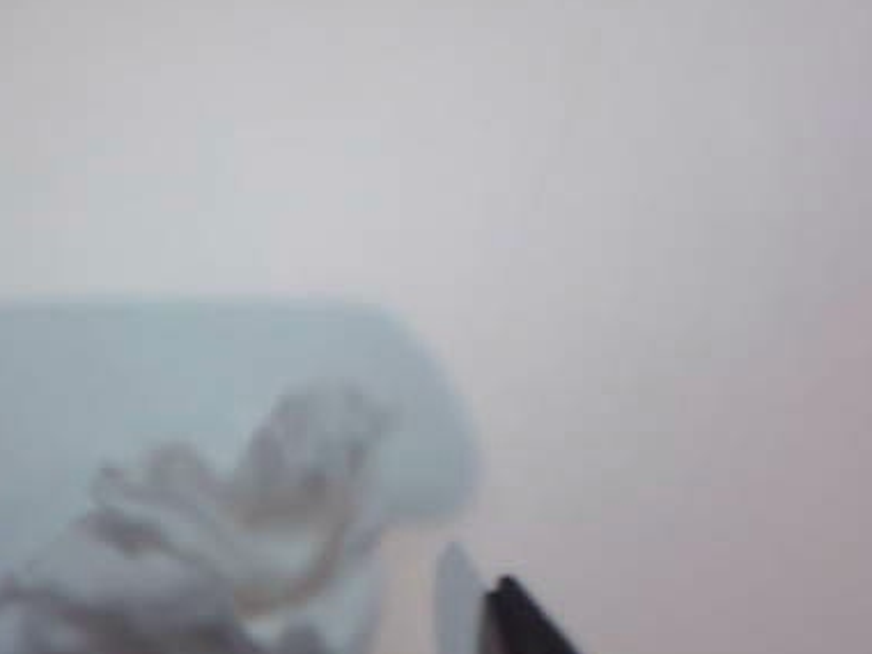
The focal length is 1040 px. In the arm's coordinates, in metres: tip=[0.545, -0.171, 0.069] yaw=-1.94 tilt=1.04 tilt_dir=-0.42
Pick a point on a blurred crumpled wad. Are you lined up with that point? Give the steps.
Blurred crumpled wad: at (228, 524)
Where the gripper would land if it went straight down: (186, 638)
Error right in the image ≈ 0.004 m
Error up in the image ≈ 0.012 m
Image right, in the arm's axes = (cos(yaw), sin(yaw)) = (cos(-1.94), sin(-1.94)) = (-0.361, -0.933)
Image up, in the arm's axes = (-sin(yaw), cos(yaw)) = (0.933, -0.361)
Move = error right * image right + error up * image up = 0.004 * (-0.361, -0.933) + 0.012 * (0.933, -0.361) = (0.010, -0.008) m
Goal = tip + move = (0.545, -0.171) + (0.010, -0.008) = (0.555, -0.179) m
Length of the move = sqrt(0.010^2 + (-0.008)^2) = 0.013 m
Lined up (within 0.02 m)? 0.013 < 0.02, so yes
